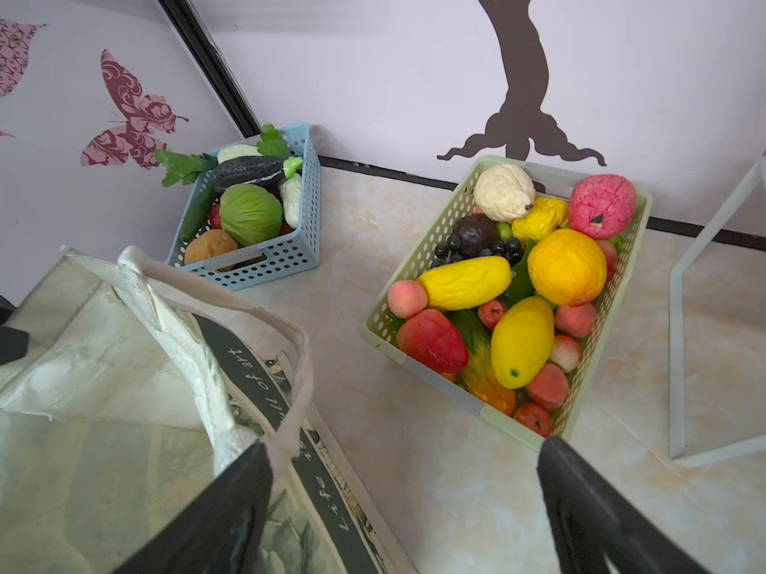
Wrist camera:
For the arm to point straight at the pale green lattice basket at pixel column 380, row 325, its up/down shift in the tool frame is 120mm down.
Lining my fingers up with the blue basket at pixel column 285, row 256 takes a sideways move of 172mm left.
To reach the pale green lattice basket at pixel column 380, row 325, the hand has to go left.
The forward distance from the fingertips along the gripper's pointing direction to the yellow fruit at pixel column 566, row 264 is 220mm.
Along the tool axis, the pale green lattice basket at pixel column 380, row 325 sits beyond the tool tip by 231mm.
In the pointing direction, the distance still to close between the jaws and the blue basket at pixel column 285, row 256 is 377mm.
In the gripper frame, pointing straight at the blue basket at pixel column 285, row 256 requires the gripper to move down.
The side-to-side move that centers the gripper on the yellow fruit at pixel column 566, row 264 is 160mm right.
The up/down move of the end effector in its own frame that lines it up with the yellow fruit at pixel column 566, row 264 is 46mm down.
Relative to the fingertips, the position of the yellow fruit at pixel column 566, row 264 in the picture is higher.
